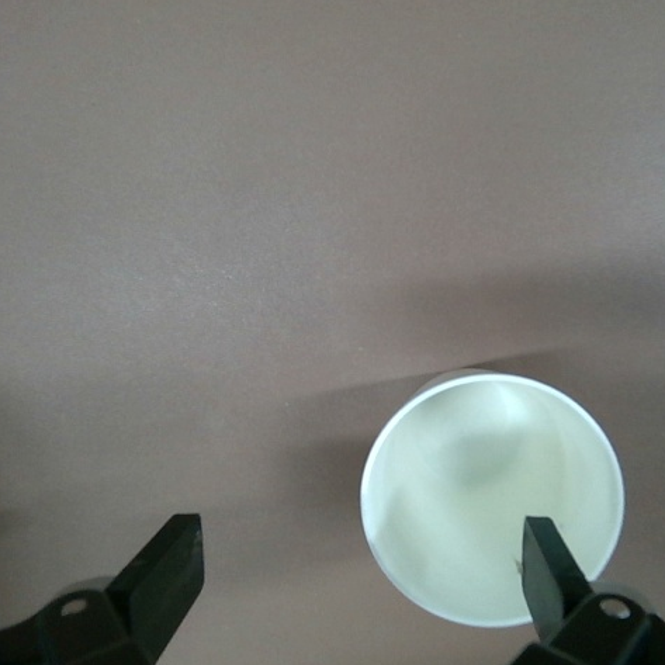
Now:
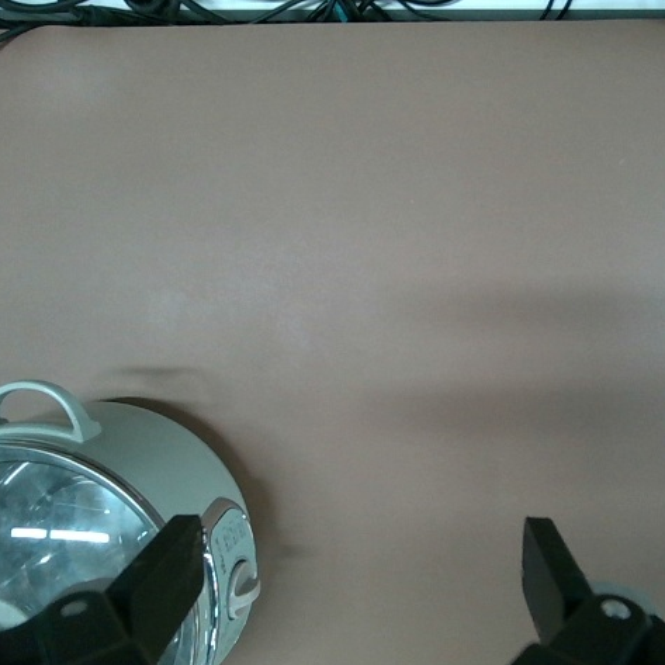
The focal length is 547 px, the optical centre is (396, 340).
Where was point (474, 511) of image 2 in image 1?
[291, 390]
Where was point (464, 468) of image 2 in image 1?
[255, 310]
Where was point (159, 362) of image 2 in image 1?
out of view
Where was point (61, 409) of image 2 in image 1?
out of view
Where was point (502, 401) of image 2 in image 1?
[301, 162]
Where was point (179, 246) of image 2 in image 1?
out of view
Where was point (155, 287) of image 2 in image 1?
out of view
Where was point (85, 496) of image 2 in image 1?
out of view
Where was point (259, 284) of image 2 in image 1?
out of view
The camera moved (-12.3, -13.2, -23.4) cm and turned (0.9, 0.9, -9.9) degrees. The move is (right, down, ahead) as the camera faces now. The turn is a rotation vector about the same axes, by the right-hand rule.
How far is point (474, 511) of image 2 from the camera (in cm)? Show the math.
In image 1: (291, 390)
Lens distortion: small
With the camera's turn undone = (291, 390) rotated by (-0.9, -0.9, 9.9) degrees = (274, 379)
Shift in x = 274 - 474 = -200 px
Pixels from centre = 274 - 396 = -122 px
Depth = (focal length * move right - pixels from centre * move ahead) / shift = (547 * (-12.3) - (-122) * (-23.4)) / (-200) = (-6728.1 - 2854.8) / (-200) = -9582.9 / (-200) = 47.9 cm
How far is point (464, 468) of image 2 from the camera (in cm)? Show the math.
In image 1: (255, 310)
Lens distortion: small
With the camera's turn undone = (255, 310) rotated by (-0.9, -0.9, 9.9) degrees = (253, 294)
Shift in x = 253 - 464 = -211 px
Pixels from centre = 253 - 396 = -143 px
Depth = (focal length * move right - pixels from centre * move ahead) / shift = (547 * (-12.3) - (-143) * (-23.4)) / (-211) = (-6728.1 - 3346.2) / (-211) = -10074.3 / (-211) = 47.7 cm
